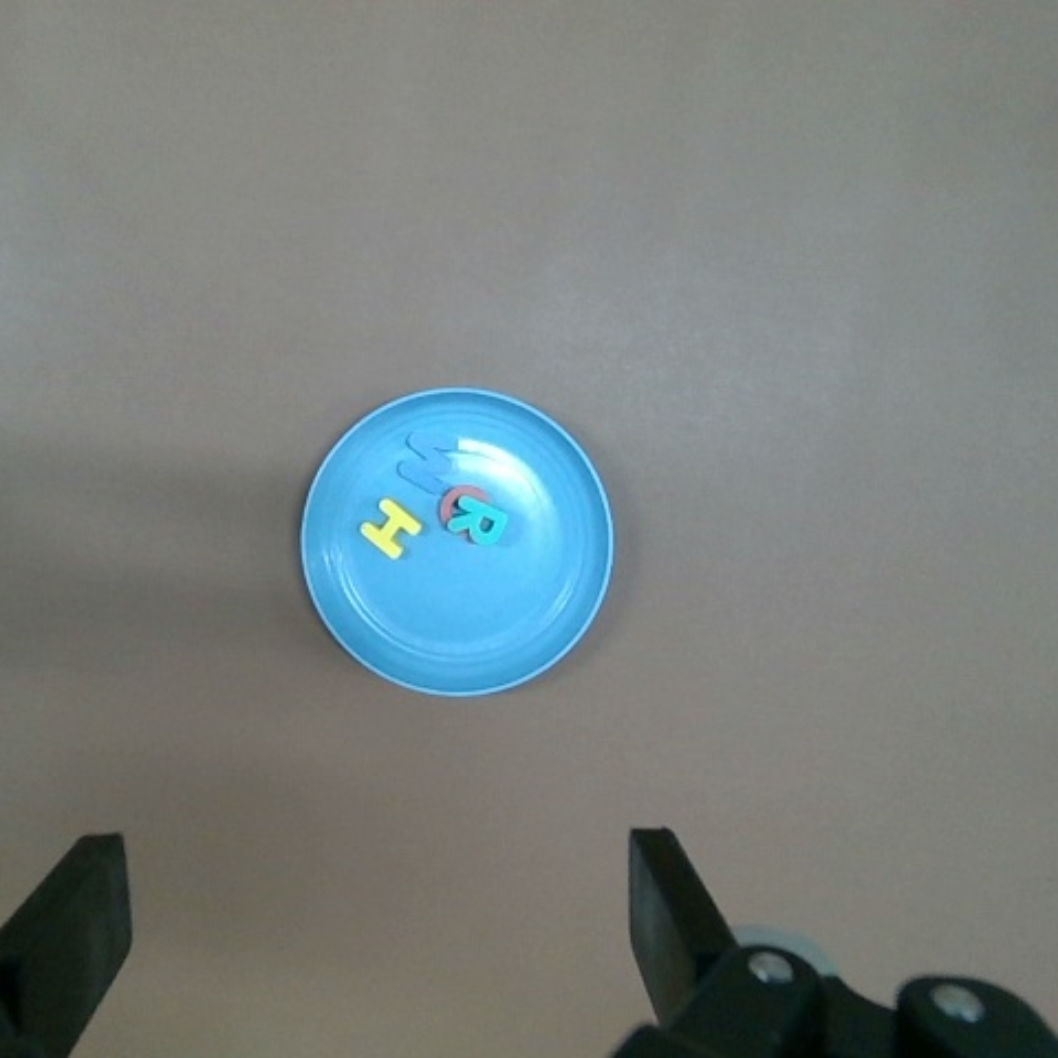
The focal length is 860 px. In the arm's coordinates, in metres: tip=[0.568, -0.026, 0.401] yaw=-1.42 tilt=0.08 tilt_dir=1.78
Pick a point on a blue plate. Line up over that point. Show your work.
Blue plate: at (459, 523)
Where the gripper would land: (465, 550)
Gap right in the picture ≈ -0.003 m
Gap up in the picture ≈ 0.019 m
Picture right, in the arm's axes = (cos(yaw), sin(yaw)) = (cos(-1.42), sin(-1.42)) = (0.150, -0.989)
Picture up, in the arm's axes = (-sin(yaw), cos(yaw)) = (0.989, 0.150)
Move = gap right · picture right + gap up · picture up = -0.003 · (0.150, -0.989) + 0.019 · (0.989, 0.150) = (0.018, 0.006) m
New position = tip + move = (0.568, -0.026) + (0.018, 0.006) = (0.586, -0.020) m
Distance to move = √(0.018² + 0.006²) = 0.019 m
Lined up before the move (within 0.02 m)? 0.019 < 0.02, so yes
